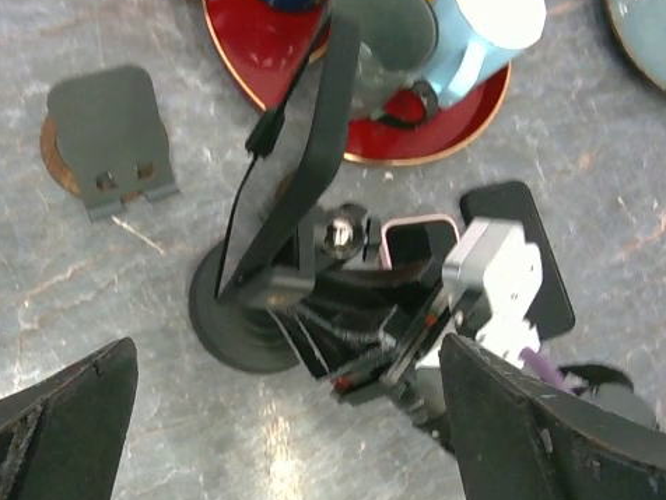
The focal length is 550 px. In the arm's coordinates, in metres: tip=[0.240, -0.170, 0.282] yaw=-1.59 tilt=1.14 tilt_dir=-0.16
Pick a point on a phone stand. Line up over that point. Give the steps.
Phone stand: at (245, 327)
Going straight down, the gripper lands at: (181, 394)
Offset right in the image ≈ 0.043 m
Offset up in the image ≈ 0.049 m
Image right, in the arm's axes = (cos(yaw), sin(yaw)) = (cos(-1.59), sin(-1.59)) = (-0.019, -1.000)
Image up, in the arm's axes = (-sin(yaw), cos(yaw)) = (1.000, -0.019)
Move = offset right × image right + offset up × image up = 0.043 × (-0.019, -1.000) + 0.049 × (1.000, -0.019) = (0.048, -0.044) m
New position = tip + move = (0.240, -0.170) + (0.048, -0.044) = (0.288, -0.214) m
Distance to move = √(0.048² + (-0.044)²) = 0.065 m
Lined up already (within 0.02 m)? 0.065 ≥ 0.02, so no
